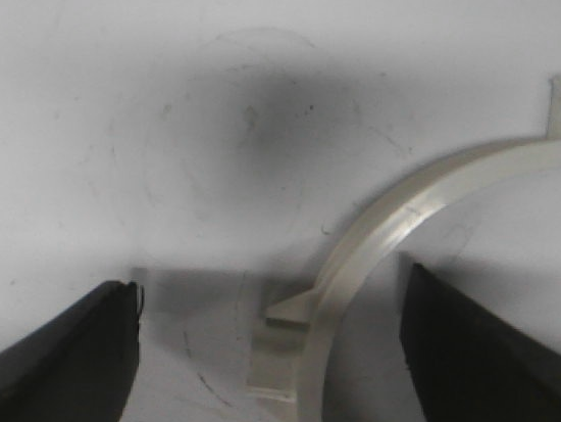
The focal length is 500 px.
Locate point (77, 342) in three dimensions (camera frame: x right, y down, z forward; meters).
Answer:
(-0.035, 0.023, 0.086)

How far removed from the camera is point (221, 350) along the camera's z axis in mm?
135

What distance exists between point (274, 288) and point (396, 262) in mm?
32

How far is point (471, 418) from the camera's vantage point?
0.090 meters

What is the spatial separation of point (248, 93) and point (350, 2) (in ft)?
0.111

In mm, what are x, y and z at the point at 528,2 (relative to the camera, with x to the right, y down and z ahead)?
(61, -51, 124)

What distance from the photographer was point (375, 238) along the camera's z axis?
0.386ft

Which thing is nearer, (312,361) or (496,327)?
(496,327)

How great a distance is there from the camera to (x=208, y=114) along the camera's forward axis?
12.7 centimetres

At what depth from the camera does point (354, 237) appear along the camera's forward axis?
12.4 centimetres

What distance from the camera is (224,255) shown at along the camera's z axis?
131 millimetres

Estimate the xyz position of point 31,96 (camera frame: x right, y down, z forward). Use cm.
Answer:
(-6.4, -2.9, 12.7)

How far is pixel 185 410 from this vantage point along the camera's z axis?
0.448ft

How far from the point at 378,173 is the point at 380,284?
0.029 meters

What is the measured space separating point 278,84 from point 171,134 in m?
0.030

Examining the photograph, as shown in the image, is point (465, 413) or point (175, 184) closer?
point (465, 413)

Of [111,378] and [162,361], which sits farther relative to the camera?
[162,361]

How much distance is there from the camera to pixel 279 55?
12.5cm

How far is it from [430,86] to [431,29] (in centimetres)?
1.4

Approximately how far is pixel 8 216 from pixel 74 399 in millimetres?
66

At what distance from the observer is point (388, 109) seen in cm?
12.7
